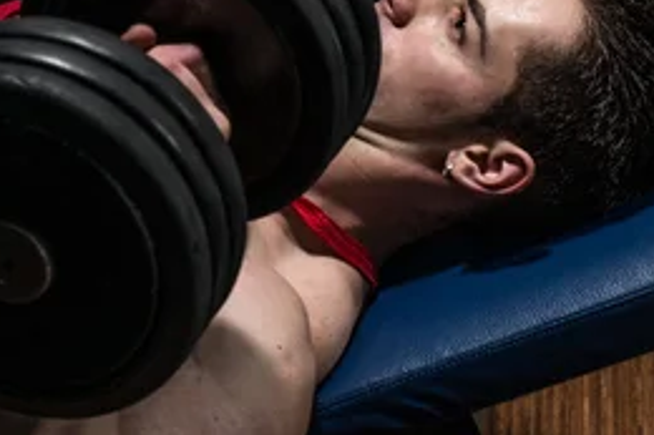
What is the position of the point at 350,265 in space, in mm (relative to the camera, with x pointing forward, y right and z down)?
(1559, 22, 42)

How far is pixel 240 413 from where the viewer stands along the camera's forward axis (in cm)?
131

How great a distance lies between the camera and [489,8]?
5.03 feet

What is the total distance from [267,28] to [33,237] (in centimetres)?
20

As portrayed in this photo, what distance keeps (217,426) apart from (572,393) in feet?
3.69

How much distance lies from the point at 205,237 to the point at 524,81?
2.34ft

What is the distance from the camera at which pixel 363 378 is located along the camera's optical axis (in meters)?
1.49

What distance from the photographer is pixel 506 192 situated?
5.06 ft

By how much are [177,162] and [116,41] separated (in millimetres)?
72

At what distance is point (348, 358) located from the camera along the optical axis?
1.53 m

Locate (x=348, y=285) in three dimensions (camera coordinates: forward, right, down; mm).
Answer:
(1535, 19, 59)

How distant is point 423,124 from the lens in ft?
5.09

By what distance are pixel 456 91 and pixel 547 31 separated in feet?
0.32

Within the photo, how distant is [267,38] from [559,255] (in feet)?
1.90

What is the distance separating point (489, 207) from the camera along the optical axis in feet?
5.24

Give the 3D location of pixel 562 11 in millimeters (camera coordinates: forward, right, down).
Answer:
(1540, 210, -184)

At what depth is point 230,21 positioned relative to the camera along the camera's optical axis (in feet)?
3.44

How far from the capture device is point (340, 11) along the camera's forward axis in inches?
39.5
